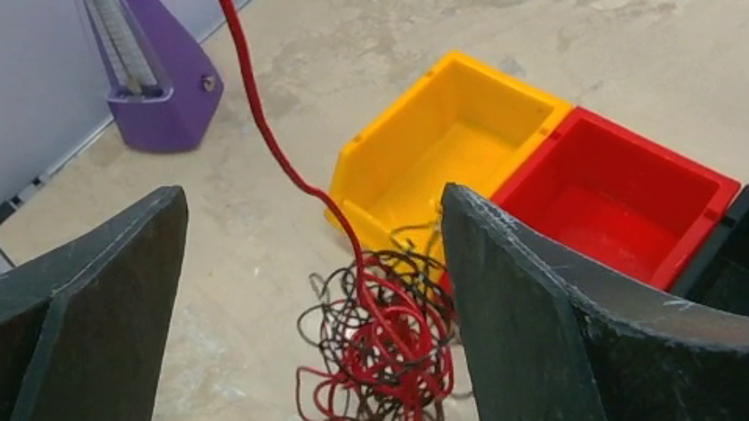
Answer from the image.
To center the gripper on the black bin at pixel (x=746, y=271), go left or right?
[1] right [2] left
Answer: 1
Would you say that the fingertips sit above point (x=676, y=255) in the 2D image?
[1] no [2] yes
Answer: 2
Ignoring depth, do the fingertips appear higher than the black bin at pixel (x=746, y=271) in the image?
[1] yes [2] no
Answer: 1
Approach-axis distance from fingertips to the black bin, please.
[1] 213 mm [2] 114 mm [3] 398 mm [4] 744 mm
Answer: 2
